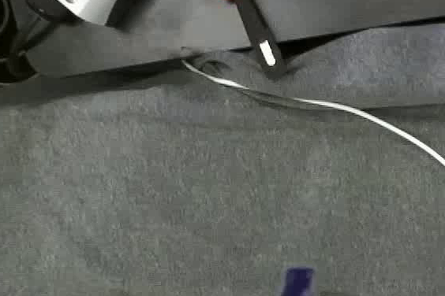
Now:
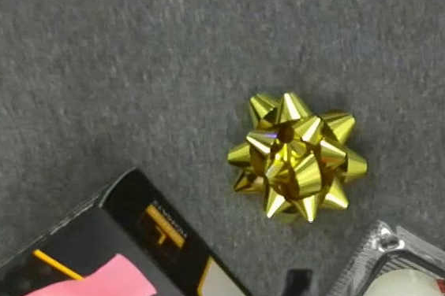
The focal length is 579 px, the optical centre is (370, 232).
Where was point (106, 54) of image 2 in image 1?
[11, 289]
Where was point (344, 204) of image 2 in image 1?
out of view
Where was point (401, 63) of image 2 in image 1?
[185, 282]
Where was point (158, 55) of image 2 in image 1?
[42, 287]
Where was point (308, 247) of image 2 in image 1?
out of view
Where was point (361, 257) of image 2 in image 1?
out of view
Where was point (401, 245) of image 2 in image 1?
out of view
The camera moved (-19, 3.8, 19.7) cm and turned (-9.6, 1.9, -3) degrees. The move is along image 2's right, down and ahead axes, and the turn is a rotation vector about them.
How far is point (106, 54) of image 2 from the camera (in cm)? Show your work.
Same point in image 1: (11, 289)
Lens distortion: small
With the camera's turn undone = (11, 289) rotated by (9.6, -1.9, 3) degrees = (-16, 172)
Disparity in x = -16 - 106 = -122 px
Pixels from centre = -16 - 370 = -386 px
Depth = (focal length · move right - pixels from centre · move ahead) / disparity = (579 · (-19) - (-386) · 19.7) / (-122) = (-11001 - (-7604.2)) / (-122) = -3396.8 / (-122) = 27.8 cm
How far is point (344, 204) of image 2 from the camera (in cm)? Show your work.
Same point in image 1: out of view, so can't triangulate
Depth ≈ 29.8 cm
